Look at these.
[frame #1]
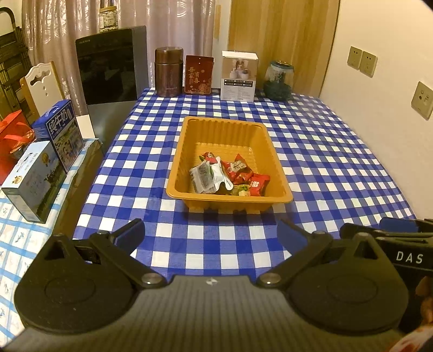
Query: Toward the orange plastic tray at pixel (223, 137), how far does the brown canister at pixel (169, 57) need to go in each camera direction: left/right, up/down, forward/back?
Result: Right by 18.8 centimeters / down by 33.2 centimeters / back by 12.7 centimeters
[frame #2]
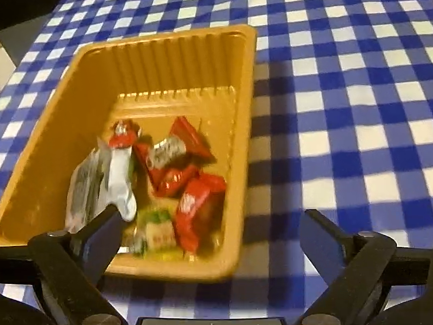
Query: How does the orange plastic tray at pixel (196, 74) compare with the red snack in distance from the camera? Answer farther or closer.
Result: Farther
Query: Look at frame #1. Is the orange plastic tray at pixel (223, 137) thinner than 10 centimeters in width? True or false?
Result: False
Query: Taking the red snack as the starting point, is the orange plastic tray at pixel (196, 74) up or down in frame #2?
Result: Up
